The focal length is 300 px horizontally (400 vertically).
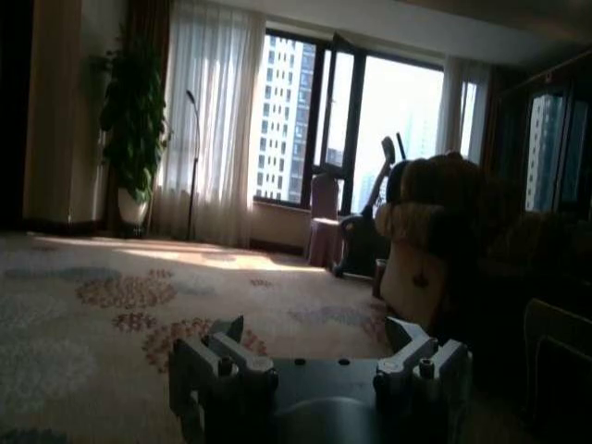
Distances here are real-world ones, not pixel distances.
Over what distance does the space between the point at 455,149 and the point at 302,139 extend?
2083 mm

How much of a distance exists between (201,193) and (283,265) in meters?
1.407

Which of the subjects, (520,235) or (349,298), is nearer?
(520,235)

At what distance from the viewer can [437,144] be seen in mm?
4212

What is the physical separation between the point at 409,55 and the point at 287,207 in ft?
7.732

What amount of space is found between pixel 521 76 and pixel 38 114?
5.662 m

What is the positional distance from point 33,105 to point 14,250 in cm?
122.3

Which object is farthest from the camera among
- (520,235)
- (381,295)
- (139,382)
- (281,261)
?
(281,261)

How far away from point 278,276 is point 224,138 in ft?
5.939

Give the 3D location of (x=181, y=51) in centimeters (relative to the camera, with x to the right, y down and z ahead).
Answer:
(-152.2, -169.0, 388.5)

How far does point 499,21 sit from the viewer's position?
308.7 cm

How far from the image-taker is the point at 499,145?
3930 mm

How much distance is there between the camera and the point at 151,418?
944 mm

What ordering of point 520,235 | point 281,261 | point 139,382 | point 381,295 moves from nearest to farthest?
1. point 139,382
2. point 520,235
3. point 381,295
4. point 281,261

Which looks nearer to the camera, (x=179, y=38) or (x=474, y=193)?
(x=474, y=193)

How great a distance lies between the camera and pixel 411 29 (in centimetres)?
350.2

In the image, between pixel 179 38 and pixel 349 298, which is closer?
pixel 349 298

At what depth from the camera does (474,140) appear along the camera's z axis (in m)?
4.138

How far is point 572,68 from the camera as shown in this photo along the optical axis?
2996 millimetres

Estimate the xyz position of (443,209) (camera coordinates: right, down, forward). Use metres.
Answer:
(0.781, -0.063, 1.620)

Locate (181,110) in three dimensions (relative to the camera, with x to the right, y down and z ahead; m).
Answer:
(-1.537, -1.125, 3.927)

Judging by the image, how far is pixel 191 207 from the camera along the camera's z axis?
12.786 feet

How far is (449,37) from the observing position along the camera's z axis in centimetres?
353.0
